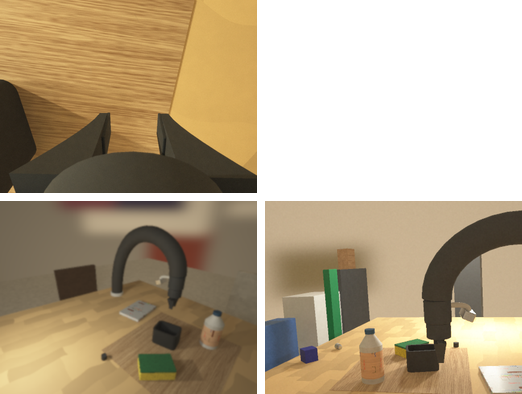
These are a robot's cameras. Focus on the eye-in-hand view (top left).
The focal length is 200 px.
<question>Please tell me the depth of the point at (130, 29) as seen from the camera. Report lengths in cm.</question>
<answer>17.8 centimeters</answer>
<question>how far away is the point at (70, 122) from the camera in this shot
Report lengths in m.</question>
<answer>0.221 meters</answer>
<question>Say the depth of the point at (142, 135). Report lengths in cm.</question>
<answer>22.4 centimeters</answer>
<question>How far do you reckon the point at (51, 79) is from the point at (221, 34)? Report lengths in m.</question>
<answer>0.167 meters</answer>
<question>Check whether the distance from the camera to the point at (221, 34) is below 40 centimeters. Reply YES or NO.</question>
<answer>YES</answer>
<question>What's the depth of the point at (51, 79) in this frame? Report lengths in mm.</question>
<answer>201 millimeters</answer>
